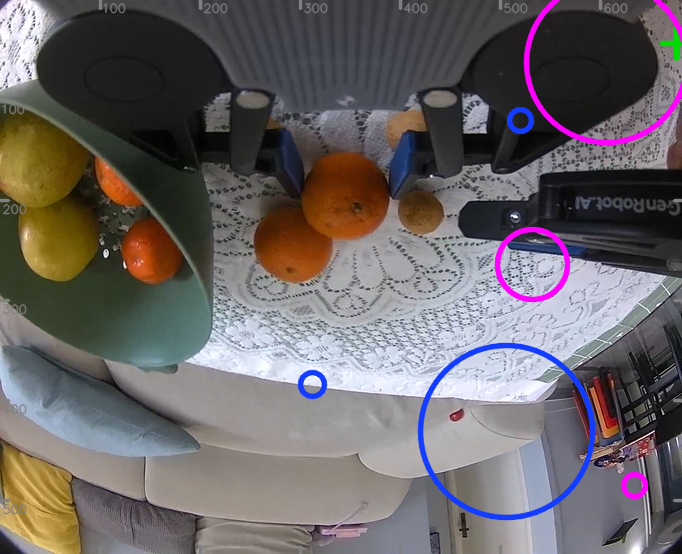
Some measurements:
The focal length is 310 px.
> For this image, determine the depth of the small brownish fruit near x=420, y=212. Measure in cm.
17.9cm
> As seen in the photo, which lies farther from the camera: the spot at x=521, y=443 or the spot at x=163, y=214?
the spot at x=521, y=443
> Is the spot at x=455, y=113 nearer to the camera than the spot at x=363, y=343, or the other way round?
the spot at x=455, y=113
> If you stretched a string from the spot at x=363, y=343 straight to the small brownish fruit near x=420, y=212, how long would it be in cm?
18.8cm
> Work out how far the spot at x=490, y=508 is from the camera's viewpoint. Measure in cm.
181.4cm
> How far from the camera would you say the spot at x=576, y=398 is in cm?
192.6cm
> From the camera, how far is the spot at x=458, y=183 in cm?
18.4cm
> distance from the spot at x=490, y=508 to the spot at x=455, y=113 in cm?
286.5cm
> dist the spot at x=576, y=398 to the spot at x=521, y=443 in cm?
197.2cm
